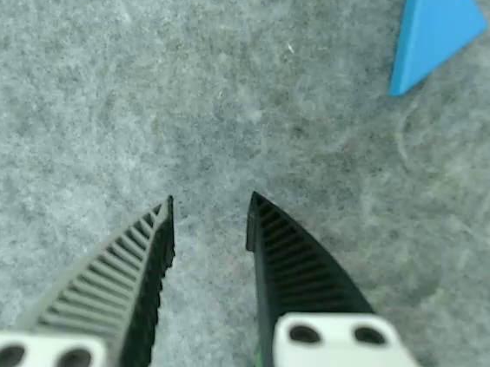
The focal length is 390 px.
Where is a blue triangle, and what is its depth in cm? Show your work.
Position in the image: (437, 25)
Endpoints: (401, 20), (478, 34)
Size in pixels = sqrt((478 - 401)^2 + (34 - 20)^2) = 78 px
Actual size: about 2.3 cm
Depth = focal length * actual size / size in pixels = 390 * 2.3 / 78 = 11.5 cm
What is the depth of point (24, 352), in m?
0.070
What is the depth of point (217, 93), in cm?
13.0
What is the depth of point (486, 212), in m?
0.140
